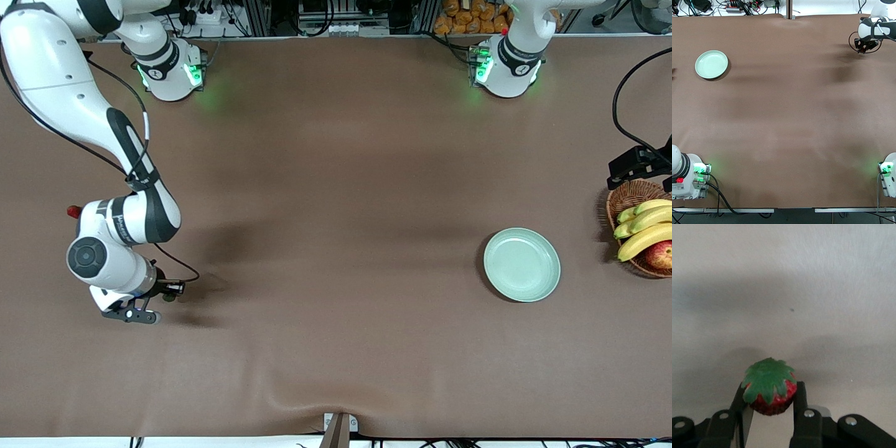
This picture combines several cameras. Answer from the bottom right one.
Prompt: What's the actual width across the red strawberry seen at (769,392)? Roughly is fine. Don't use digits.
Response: Three centimetres

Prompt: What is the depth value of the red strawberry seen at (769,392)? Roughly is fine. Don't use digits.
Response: Thirteen centimetres

